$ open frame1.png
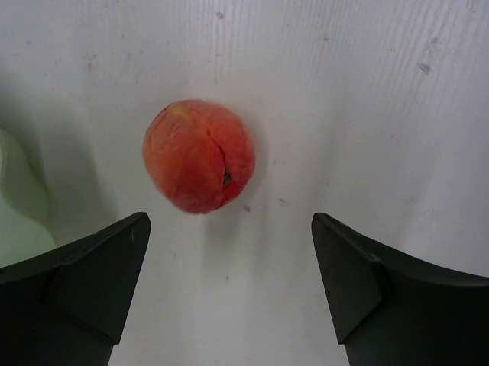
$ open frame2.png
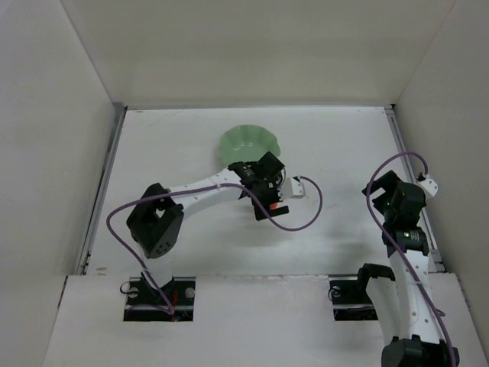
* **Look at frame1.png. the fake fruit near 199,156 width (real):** 2 inches
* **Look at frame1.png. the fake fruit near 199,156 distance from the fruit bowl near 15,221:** 5 inches
